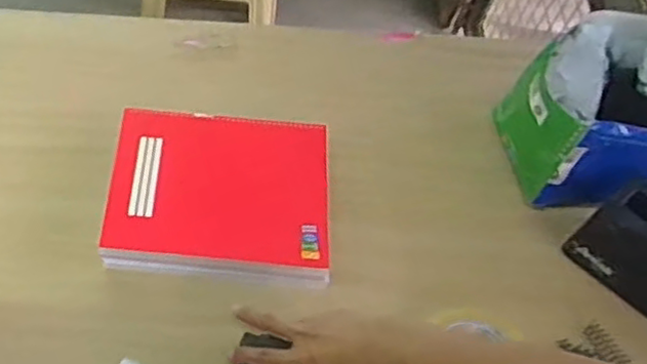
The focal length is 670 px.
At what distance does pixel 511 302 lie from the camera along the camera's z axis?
2.726ft

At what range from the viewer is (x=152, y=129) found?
807mm

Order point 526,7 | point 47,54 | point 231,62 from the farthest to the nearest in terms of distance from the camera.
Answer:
point 526,7, point 231,62, point 47,54

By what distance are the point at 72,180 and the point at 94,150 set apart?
61 mm

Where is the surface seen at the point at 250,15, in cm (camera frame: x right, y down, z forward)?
(-26.5, -58.5, 239.0)

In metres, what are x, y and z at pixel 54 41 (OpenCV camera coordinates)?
(-0.380, -0.202, 0.903)

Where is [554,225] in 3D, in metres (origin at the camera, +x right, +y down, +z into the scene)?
(0.270, 0.054, 0.907)

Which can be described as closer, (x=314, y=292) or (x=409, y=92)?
(x=314, y=292)

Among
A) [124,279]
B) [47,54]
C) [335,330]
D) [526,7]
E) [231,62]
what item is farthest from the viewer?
[526,7]

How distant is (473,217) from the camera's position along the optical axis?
919 mm

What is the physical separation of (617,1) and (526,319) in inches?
41.21

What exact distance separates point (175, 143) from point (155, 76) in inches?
7.01

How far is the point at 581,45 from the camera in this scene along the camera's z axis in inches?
35.85

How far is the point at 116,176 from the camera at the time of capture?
0.766 m

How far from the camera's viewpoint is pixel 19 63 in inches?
34.38

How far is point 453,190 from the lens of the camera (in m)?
0.939

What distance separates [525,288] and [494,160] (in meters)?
0.184

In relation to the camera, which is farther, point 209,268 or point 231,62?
point 231,62

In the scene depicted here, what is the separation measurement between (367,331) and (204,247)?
0.232 meters

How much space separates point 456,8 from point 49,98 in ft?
6.571

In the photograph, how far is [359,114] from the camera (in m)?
0.981

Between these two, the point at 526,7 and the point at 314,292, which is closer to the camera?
the point at 314,292

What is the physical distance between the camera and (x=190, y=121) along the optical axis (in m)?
0.833
